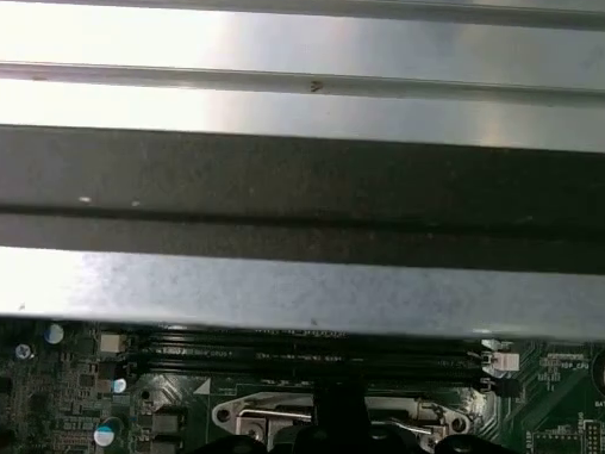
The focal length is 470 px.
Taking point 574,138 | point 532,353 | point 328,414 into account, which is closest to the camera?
point 328,414

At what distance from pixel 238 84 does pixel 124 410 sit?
0.15m

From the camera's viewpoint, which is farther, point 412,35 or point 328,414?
point 412,35

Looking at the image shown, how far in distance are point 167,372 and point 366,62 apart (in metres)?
0.17

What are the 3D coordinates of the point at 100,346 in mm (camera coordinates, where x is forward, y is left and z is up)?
(175, 75, -44)

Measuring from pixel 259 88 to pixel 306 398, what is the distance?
14.4cm

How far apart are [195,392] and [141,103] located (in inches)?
5.36

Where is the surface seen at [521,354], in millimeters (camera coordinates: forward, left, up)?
(184, -86, -50)

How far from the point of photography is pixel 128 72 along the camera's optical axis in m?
0.23

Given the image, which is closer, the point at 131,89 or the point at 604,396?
the point at 604,396

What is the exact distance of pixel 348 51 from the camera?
0.23 m

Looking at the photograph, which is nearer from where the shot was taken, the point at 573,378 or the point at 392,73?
the point at 573,378

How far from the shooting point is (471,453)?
0.10 meters

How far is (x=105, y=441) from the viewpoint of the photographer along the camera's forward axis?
181mm

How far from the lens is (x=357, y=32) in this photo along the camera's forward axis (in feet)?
0.76

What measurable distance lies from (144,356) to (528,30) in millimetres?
233

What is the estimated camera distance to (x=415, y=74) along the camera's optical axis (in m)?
0.23

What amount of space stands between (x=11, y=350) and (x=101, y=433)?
5.2cm

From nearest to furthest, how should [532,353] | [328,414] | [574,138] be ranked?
1. [328,414]
2. [532,353]
3. [574,138]

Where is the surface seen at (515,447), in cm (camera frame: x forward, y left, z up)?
(18.8, -8.5, -8.8)

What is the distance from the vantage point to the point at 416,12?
0.23 m

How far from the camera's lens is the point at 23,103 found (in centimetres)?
22.5

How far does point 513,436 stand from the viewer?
189 millimetres
